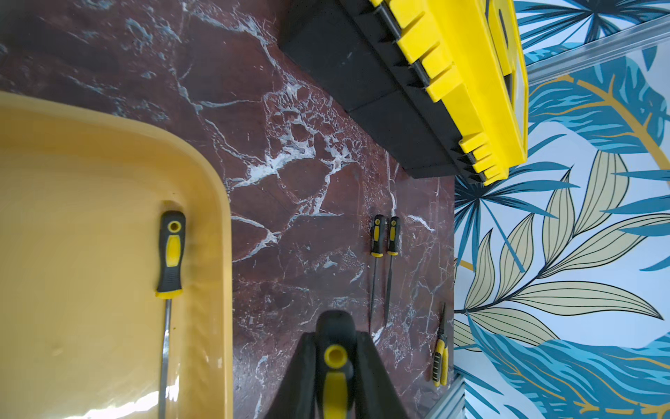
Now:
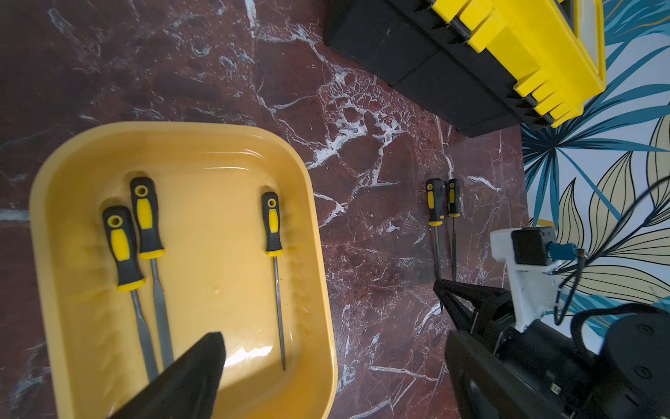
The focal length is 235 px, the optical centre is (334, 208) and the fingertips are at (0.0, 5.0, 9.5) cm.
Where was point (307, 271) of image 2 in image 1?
[209, 320]
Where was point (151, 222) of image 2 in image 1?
out of view
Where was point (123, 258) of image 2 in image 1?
out of view
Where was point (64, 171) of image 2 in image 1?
out of view
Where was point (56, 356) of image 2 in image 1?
out of view
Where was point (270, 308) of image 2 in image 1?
[150, 371]
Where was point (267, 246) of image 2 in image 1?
[158, 285]
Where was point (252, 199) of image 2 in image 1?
[150, 217]
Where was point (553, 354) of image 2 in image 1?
out of view
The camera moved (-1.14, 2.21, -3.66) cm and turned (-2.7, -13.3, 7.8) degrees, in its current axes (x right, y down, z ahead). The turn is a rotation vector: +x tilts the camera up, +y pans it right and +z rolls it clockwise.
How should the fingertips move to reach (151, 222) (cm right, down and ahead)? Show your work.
Match in image 1: out of view, so can't triangulate
Estimated depth ≈ 18.6 cm
Right of the camera = (x - centre x) · depth / focal length = (151 - 334) · 18.6 / 235 = -14.5 cm
Down from the camera = (y - centre y) · depth / focal length = (222 - 208) · 18.6 / 235 = 1.1 cm
Offset = (right, down, depth) - fingertips = (-14.5, 1.1, 18.6) - (0.0, 5.0, 9.5) = (-14.5, -3.9, 9.1) cm
Between the fingers? no
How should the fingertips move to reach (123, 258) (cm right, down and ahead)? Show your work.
Match in image 1: out of view, so can't triangulate
Estimated depth ≈ 17.6 cm
Right of the camera ≈ -15.9 cm
Down from the camera ≈ 3.5 cm
Offset = (right, down, depth) - fingertips = (-15.9, 3.5, 17.6) - (0.0, 5.0, 9.5) = (-15.9, -1.5, 8.1) cm
Between the fingers? no
